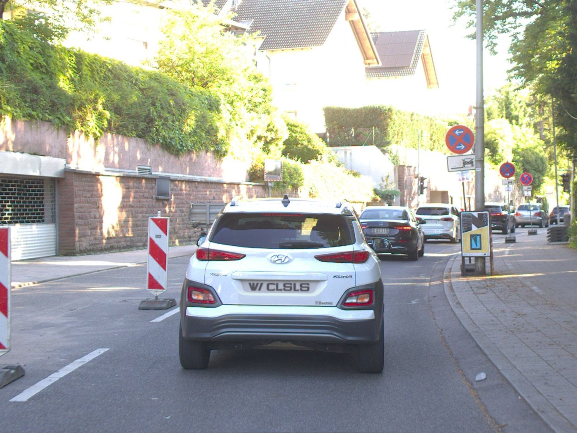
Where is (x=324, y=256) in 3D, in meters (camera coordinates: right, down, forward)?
(0.30, 0.33, 10.19)

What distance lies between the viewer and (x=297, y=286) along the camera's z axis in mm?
10082

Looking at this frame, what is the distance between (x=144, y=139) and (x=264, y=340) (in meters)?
31.1

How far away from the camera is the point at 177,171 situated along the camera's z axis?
4410 centimetres

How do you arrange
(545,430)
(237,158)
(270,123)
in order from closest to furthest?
1. (545,430)
2. (237,158)
3. (270,123)

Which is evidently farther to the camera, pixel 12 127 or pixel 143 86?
pixel 143 86

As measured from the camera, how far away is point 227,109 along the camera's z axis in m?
51.0

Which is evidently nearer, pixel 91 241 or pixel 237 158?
pixel 91 241

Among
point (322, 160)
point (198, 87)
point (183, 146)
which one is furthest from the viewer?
point (322, 160)

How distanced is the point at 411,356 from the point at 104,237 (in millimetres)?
23047

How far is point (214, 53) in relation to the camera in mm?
51224

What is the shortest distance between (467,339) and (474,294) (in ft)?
20.3

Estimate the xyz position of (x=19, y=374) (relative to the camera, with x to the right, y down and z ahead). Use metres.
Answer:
(-2.24, 1.30, 10.31)

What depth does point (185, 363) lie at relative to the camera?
10.5 metres

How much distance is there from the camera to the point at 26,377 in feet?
34.1

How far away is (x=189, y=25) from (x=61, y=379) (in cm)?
4238

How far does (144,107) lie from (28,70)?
8.96 meters

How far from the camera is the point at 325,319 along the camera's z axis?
1009 cm

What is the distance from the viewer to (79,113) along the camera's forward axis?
34.9 meters

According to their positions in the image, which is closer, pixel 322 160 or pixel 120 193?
pixel 120 193

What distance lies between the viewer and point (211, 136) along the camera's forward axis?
157ft

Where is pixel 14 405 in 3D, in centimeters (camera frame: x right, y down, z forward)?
(-217, 149, 984)

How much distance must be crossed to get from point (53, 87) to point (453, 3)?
57.9 feet
